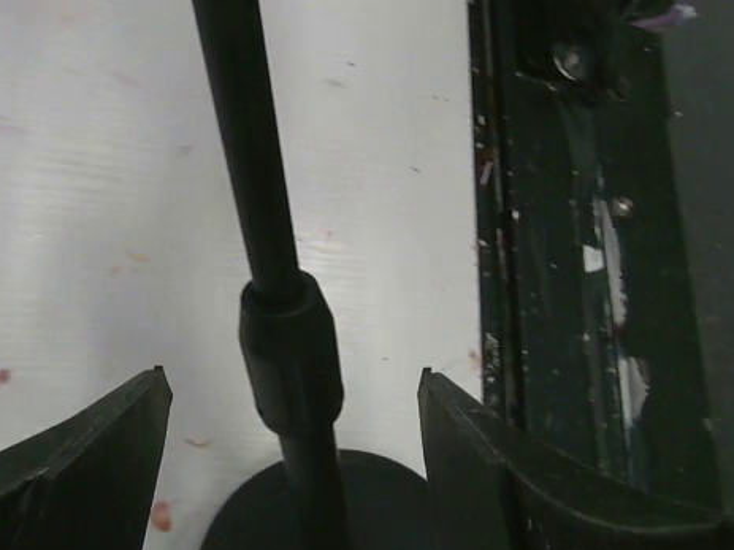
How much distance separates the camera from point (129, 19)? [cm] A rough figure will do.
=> 32 centimetres.
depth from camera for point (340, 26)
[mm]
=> Maybe 363 millimetres.
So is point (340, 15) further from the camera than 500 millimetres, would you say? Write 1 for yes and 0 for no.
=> 0
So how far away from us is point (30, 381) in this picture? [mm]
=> 251 millimetres, roughly.
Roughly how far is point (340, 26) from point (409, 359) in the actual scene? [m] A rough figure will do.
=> They're about 0.19 metres apart.
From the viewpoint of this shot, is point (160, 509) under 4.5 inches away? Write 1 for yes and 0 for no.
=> 0
